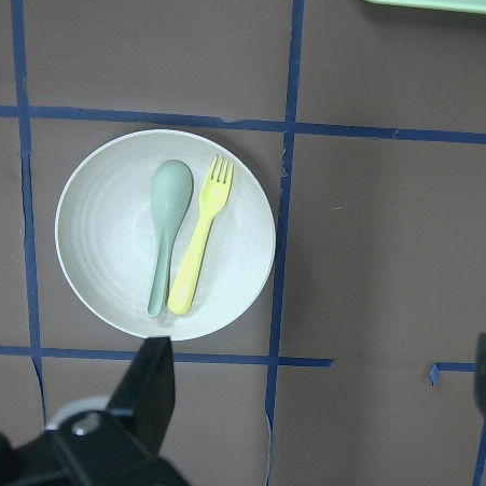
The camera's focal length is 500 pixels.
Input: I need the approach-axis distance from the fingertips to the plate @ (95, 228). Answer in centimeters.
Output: 31.1 centimeters
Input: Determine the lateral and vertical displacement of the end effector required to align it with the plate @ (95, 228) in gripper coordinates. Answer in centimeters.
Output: Left 19.9 centimeters / down 3.0 centimeters
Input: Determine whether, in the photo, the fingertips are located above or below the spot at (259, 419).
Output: Above
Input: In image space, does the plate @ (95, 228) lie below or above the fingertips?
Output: Above
